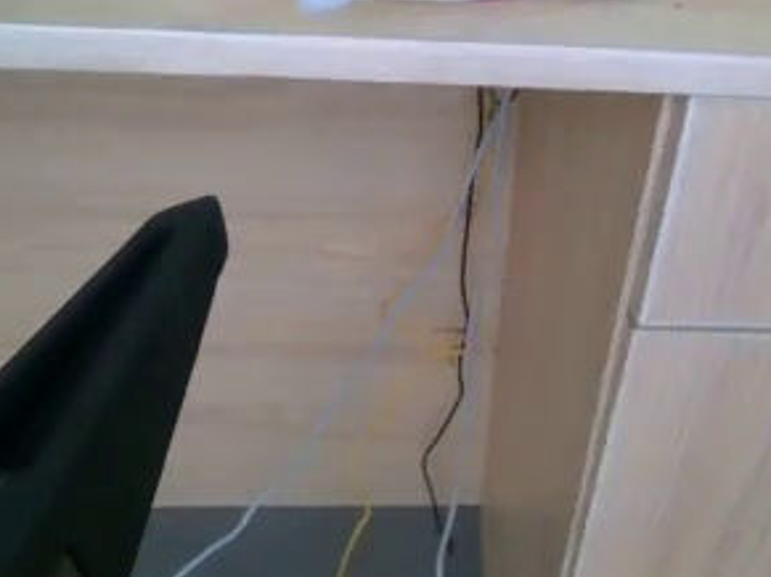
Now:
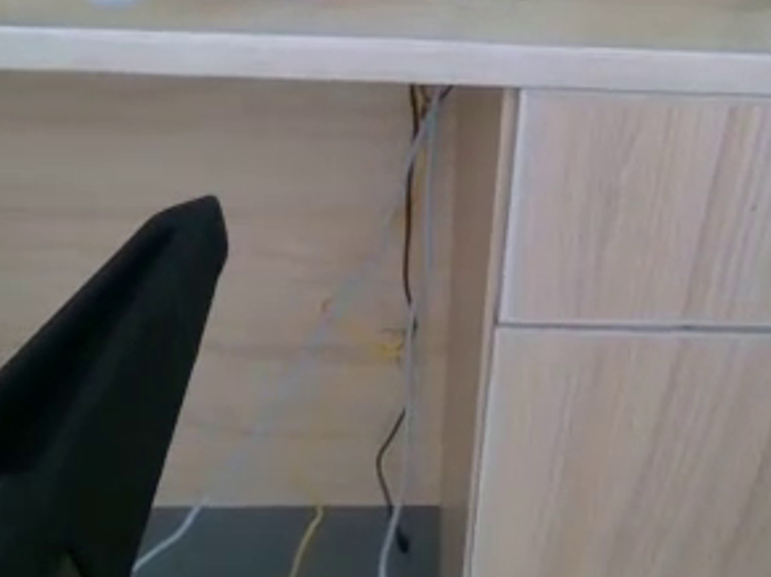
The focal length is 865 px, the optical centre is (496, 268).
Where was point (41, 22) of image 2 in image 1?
[226, 28]
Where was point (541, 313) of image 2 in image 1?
[681, 316]
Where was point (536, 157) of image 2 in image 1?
[695, 163]
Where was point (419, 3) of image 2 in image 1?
[577, 11]
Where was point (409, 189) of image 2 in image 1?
[473, 190]
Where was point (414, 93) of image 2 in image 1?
[482, 97]
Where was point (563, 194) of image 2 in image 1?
[715, 199]
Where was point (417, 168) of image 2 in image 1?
[481, 169]
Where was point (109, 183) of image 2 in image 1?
[173, 185]
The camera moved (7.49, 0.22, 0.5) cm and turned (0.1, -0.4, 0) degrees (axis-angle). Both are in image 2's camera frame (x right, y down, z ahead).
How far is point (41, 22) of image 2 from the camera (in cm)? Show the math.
Match in image 1: (226, 28)
Lens distortion: small
With the camera's turn undone = (226, 28) rotated by (-0.1, 0.4, 0) degrees = (233, 30)
Shift in x = 233 − 41 = 192 px
Pixels from centre = 233 − 496 = -263 px
Depth = (focal length × move right − pixels from centre × move ahead) ÷ shift = (865 × 7.49 − (-263) × 0.5) ÷ 192 = (6478.85 − (-131.5)) ÷ 192 = 6610.35 ÷ 192 = 34.4 cm
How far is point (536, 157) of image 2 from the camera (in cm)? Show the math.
Match in image 1: (695, 163)
Lens distortion: small
With the camera's turn undone = (695, 163) rotated by (-0.1, 0.4, 0) degrees = (701, 164)
Shift in x = 701 − 536 = 165 px
Pixels from centre = 701 − 496 = 205 px
Depth = (focal length × move right − pixels from centre × move ahead) ÷ shift = (865 × 7.49 − 205 × 0.5) ÷ 165 = (6478.85 − 102.5) ÷ 165 = 6376.35 ÷ 165 = 38.6 cm
